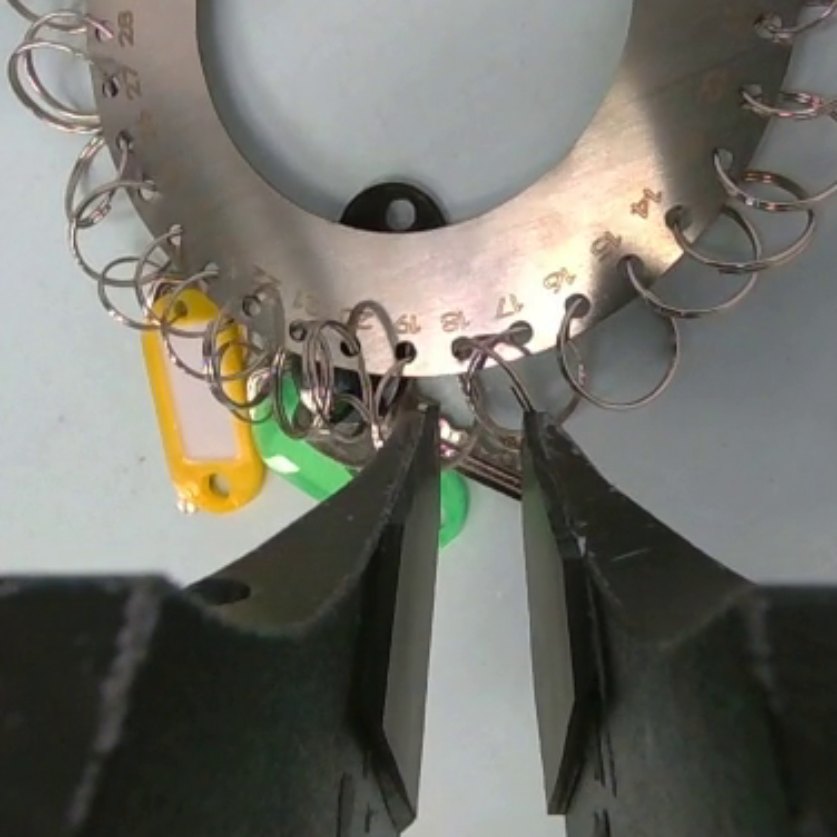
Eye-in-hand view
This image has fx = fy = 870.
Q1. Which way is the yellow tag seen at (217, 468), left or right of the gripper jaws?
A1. The yellow tag seen at (217, 468)? left.

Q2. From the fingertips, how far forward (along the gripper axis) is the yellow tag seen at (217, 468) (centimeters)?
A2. Close to 1.8 cm.

